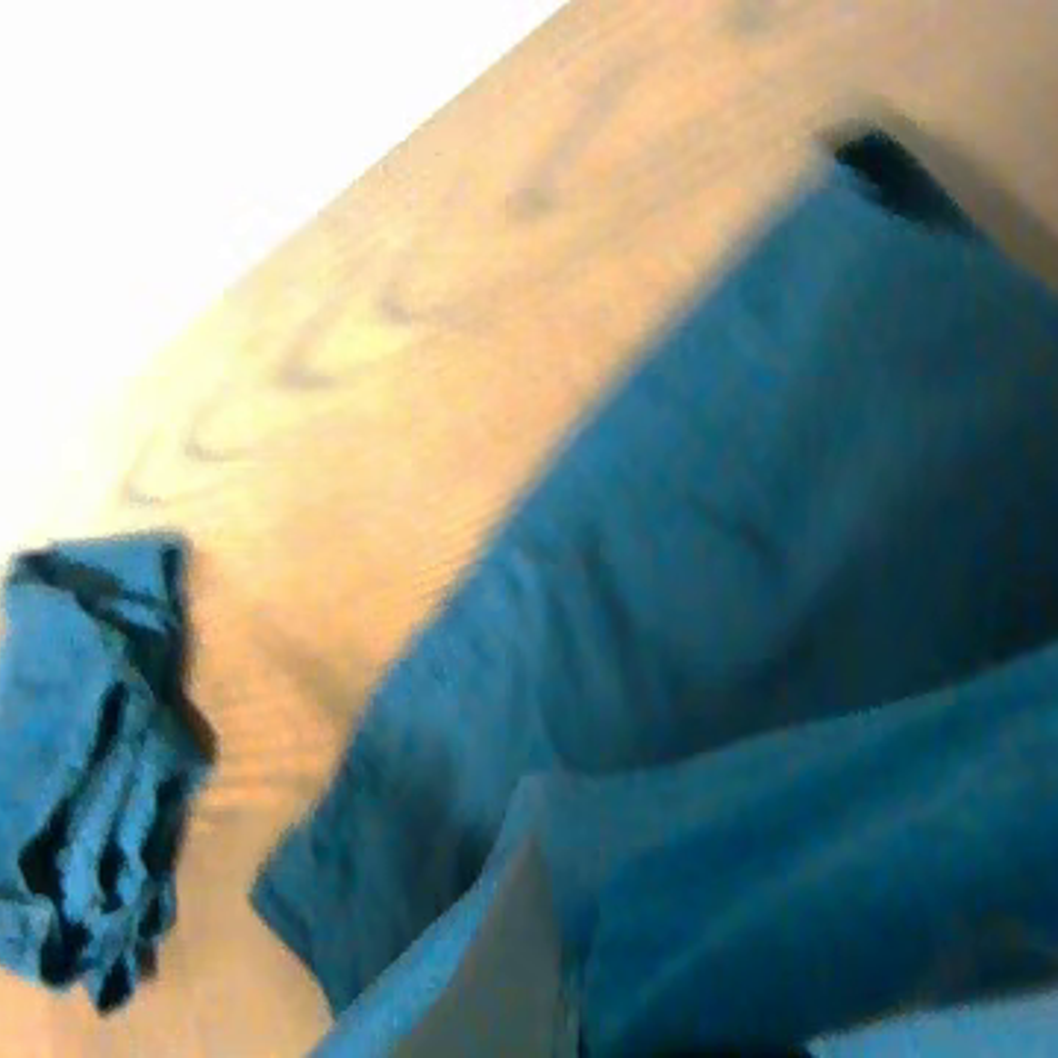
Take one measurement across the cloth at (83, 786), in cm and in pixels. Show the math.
Actual size ≈ 28.8 cm
Edges: (44, 983), (134, 536)
Size in the image = √((134 − 44)² + (983 − 536)²) = 456 px
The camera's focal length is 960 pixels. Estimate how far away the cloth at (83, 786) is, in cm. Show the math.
Depth = focal length × actual size / size in the image = 960 × 28.8 / 456 = 60.6 cm
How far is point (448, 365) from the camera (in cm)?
49.8
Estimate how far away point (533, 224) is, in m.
0.473
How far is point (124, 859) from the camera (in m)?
0.577
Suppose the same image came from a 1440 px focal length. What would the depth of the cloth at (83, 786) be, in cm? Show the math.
Depth = focal length × actual size / size in the image = 1440 × 28.8 / 456 = 90.9 cm
